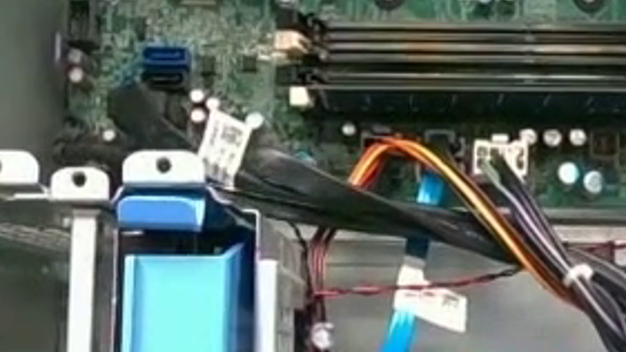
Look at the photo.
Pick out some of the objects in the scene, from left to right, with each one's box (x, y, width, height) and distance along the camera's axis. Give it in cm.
1. black cable bundle: [111, 85, 397, 176]; 26.1 cm
2. yellow cable: [383, 138, 190, 165]; 27.6 cm

